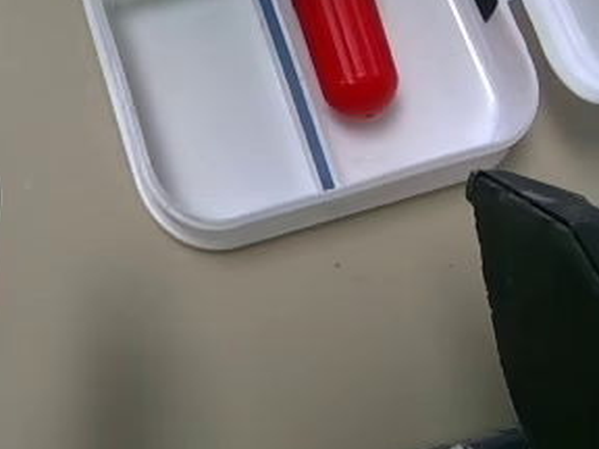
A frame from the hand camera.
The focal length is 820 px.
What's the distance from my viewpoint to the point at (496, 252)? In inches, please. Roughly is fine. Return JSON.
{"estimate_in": 5}

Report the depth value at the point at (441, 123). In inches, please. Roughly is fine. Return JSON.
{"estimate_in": 7}

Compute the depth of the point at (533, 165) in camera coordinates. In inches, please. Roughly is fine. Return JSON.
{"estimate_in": 7}

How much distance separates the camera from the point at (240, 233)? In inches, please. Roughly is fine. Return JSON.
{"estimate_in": 7}

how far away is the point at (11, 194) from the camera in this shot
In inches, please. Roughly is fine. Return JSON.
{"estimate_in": 7}

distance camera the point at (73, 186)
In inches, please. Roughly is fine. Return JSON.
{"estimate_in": 7}

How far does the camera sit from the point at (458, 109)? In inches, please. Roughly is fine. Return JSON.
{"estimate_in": 7}

